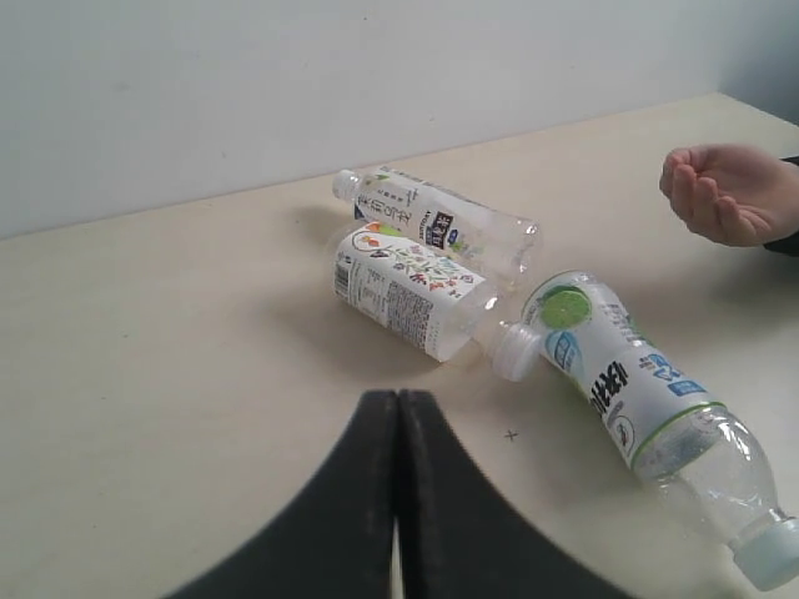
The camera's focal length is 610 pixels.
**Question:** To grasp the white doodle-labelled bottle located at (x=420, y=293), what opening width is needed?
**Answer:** 68 mm

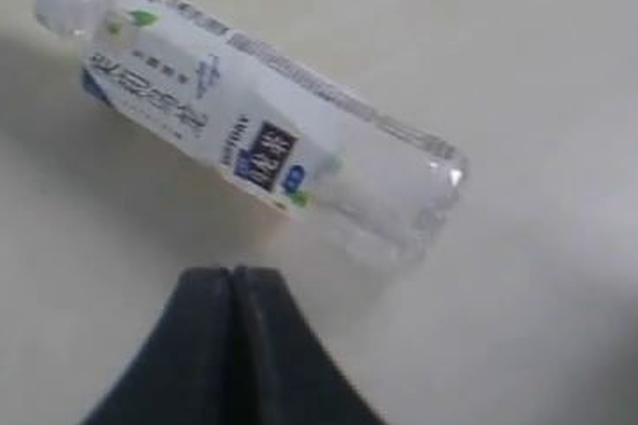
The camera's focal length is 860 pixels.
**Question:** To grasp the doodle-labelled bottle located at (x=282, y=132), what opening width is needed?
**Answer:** 58 mm

